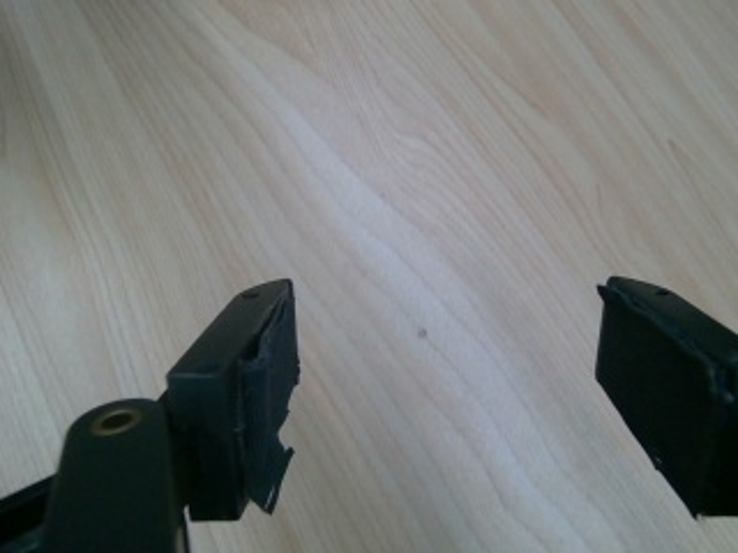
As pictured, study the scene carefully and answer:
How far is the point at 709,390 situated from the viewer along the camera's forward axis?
6.5cm

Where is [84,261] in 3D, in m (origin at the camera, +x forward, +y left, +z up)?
(0.189, 0.103, 0.005)

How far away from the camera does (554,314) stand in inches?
8.40

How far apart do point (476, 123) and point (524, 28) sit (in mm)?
79

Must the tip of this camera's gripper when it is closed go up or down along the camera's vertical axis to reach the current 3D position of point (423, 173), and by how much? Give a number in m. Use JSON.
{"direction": "up", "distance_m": 0.053}

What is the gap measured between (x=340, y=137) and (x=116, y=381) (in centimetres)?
13.3

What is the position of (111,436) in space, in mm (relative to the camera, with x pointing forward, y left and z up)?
(64, 31, -20)

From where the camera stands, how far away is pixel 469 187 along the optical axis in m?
0.230

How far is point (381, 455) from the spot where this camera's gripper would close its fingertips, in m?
0.091

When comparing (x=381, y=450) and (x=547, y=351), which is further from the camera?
(x=547, y=351)

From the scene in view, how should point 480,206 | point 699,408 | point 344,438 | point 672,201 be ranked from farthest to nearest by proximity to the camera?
point 672,201 > point 480,206 > point 344,438 > point 699,408

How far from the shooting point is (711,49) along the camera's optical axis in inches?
11.85

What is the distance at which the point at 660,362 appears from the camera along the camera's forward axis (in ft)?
0.247

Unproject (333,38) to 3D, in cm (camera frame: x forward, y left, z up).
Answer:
(24.8, 1.7, 11.8)

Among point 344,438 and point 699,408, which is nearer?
point 699,408

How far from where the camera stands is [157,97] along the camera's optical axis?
0.219 meters

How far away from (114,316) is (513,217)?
0.550ft

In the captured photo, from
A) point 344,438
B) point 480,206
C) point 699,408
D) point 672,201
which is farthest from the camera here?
point 672,201

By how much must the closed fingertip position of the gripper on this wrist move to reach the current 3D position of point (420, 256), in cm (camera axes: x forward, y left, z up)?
(10.1, -0.5, 1.5)

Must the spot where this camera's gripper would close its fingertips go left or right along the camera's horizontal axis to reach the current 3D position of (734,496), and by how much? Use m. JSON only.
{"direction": "right", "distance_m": 0.034}

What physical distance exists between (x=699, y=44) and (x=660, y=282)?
0.180 meters

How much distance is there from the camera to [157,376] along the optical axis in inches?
7.02

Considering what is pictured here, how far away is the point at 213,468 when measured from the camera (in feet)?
0.230

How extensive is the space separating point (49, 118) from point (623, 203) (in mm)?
258

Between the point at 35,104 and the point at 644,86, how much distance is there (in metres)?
0.302

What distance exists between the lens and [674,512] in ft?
0.623

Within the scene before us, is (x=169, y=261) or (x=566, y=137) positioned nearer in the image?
(x=169, y=261)
